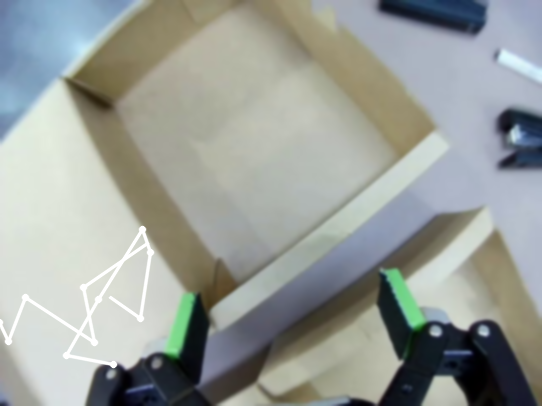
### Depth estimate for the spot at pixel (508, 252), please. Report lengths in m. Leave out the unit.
0.172

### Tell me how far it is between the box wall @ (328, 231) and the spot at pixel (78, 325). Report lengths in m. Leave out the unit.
0.183

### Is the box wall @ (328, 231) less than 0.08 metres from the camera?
no

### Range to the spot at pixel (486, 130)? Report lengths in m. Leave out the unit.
0.245

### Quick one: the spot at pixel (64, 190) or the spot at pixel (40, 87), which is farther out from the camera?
spot at pixel (40, 87)

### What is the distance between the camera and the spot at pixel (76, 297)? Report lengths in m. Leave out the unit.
0.180

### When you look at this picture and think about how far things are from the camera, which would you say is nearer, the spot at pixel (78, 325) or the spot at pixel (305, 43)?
spot at pixel (78, 325)

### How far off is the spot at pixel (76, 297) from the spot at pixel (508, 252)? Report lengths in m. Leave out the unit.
0.310

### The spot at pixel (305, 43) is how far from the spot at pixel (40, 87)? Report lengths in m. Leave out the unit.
0.353

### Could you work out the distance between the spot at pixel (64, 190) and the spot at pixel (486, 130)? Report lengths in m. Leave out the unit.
0.376

